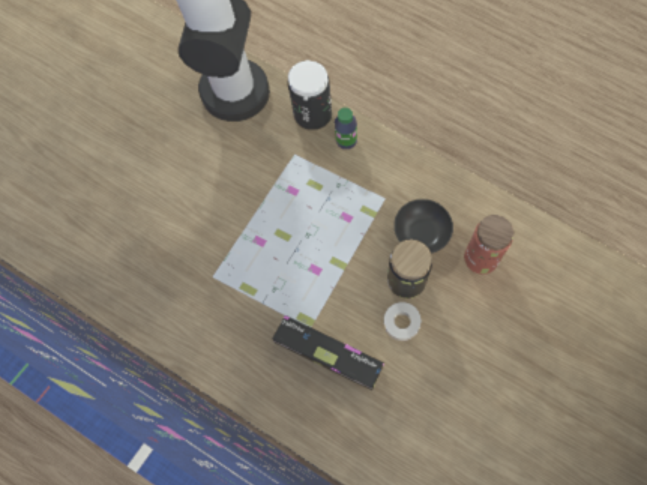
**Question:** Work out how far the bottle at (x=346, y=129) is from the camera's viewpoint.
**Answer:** 1.170 metres

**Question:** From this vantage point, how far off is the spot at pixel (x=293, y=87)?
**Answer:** 1.140 metres

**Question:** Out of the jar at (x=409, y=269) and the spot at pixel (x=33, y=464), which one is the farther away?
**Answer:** the spot at pixel (x=33, y=464)

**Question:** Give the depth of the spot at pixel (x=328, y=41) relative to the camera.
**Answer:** 2.423 metres

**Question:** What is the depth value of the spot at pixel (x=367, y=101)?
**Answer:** 2.311 metres

